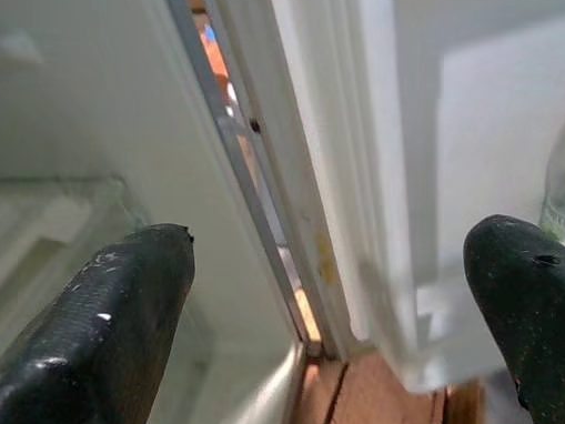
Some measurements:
Who is nearer to the camera, the spot at pixel [364, 54] or the spot at pixel [498, 130]? Answer: spot at pixel [364, 54]
what is distance of the spot at pixel [340, 364] to the camera
(in cm) A rough figure will do. Leave out the unit. Answer: 47
Estimate the extra distance from the camera to the spot at pixel [139, 50] compared with the spot at pixel [543, 364]. (in cm) A rough figure will do. Leave out the unit. Answer: 18
